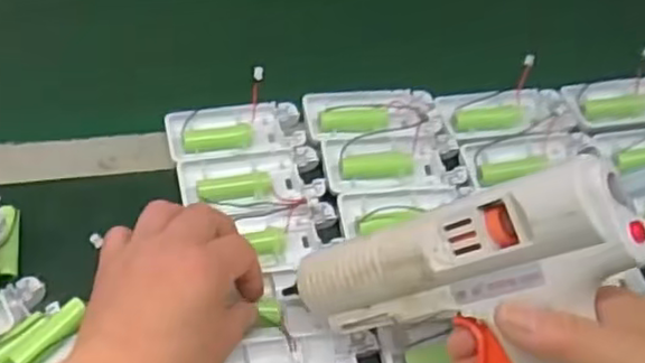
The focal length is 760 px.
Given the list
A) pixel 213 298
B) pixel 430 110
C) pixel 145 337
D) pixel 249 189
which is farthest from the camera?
pixel 430 110

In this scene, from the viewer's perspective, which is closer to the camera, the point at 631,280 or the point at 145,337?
the point at 145,337

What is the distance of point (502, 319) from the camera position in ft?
1.08

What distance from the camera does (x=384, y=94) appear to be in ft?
1.86

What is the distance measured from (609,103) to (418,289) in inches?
11.99

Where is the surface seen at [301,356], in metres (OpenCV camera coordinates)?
(-0.013, 0.103, 0.445)

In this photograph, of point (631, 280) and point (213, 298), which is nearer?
point (213, 298)

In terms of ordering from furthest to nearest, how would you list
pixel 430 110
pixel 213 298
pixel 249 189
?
pixel 430 110 → pixel 249 189 → pixel 213 298

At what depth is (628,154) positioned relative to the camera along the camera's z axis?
22.20 inches

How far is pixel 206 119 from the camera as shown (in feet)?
1.75

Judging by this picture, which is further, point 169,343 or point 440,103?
point 440,103

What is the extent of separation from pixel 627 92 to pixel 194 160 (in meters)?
0.34

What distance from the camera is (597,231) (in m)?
0.32

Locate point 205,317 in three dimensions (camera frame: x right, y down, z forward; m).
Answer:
(-0.059, 0.068, 0.373)

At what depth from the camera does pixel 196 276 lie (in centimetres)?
37.1

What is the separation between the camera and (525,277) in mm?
347

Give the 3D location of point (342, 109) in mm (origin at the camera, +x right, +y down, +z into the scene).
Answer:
(12, -52, 553)

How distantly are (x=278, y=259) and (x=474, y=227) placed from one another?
15.7cm

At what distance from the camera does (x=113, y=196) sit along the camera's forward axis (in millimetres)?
488

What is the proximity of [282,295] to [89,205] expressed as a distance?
143 millimetres

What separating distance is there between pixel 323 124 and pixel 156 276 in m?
0.22

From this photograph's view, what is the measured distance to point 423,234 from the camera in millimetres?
371
